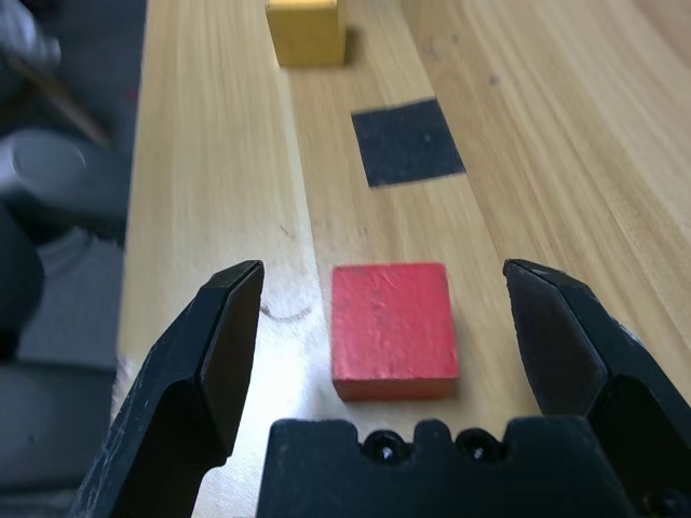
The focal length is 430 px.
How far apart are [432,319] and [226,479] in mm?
94

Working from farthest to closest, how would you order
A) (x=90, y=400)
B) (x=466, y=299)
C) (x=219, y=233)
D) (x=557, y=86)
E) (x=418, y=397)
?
(x=90, y=400), (x=557, y=86), (x=219, y=233), (x=466, y=299), (x=418, y=397)

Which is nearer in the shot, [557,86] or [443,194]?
[443,194]

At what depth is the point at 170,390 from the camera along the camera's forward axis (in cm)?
7.9

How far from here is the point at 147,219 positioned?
0.691 ft

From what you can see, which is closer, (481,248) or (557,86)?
(481,248)

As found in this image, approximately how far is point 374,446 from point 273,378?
0.112 metres

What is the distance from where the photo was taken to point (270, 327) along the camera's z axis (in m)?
0.178

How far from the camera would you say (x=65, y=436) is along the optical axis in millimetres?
314

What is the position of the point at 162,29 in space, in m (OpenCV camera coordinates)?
(-0.122, -0.157, 0.287)

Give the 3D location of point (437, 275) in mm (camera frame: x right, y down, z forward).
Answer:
(32, 6, 141)

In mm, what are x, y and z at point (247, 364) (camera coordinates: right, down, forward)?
(-24, 28, 112)

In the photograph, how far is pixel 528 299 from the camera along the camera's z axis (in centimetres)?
10.6

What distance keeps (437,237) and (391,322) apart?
0.071m

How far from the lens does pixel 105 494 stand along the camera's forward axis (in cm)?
6.2

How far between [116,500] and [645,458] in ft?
0.279

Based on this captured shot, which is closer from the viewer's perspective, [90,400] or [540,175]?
[540,175]

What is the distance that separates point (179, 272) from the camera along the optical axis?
7.65 inches

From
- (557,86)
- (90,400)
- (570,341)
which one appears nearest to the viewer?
(570,341)

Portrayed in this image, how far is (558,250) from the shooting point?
0.185 m

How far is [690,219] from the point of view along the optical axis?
0.615 ft

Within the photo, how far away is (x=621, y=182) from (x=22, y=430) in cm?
40.5

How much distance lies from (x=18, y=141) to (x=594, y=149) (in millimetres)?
471
